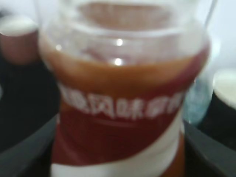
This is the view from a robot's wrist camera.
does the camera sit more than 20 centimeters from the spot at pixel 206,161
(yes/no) No
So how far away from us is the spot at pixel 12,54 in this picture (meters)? 0.442 meters
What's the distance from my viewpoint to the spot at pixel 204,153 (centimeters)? 7.0 centimeters
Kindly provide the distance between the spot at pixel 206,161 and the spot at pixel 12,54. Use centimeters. 48.2 centimeters
